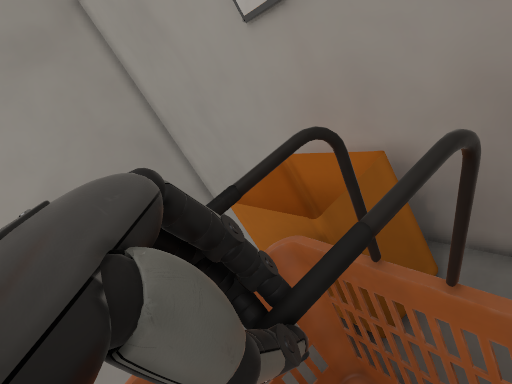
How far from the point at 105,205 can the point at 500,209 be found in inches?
23.92

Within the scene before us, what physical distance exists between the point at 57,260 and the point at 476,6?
48.4 cm

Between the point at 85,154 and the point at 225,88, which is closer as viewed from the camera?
the point at 225,88

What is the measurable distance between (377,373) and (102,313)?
530mm

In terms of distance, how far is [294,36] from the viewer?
2.085ft

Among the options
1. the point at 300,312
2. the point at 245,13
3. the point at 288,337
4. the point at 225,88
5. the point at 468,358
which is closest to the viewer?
the point at 288,337

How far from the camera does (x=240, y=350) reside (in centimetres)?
9.1

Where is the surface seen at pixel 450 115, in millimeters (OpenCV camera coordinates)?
(262, -103, 515)

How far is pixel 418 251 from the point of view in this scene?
60.8cm

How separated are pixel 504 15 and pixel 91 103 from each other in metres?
1.22

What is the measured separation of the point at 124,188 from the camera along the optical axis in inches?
3.80

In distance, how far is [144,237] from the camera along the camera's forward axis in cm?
9.1

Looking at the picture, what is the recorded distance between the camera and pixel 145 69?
1210mm

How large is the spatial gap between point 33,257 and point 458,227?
10.29 inches

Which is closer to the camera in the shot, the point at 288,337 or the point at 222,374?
the point at 222,374

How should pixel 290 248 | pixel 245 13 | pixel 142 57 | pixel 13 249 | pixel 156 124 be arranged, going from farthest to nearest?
pixel 156 124, pixel 142 57, pixel 245 13, pixel 290 248, pixel 13 249

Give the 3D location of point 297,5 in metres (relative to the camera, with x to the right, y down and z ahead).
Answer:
(0.064, -0.287, 0.588)

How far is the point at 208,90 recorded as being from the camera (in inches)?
38.81

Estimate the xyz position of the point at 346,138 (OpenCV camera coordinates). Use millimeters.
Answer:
(167, -98, 705)

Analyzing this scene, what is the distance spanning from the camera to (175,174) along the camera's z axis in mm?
1464

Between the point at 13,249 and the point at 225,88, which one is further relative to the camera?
the point at 225,88

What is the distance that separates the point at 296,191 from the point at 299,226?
26.5cm

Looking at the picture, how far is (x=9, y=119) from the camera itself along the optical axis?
1.18 meters
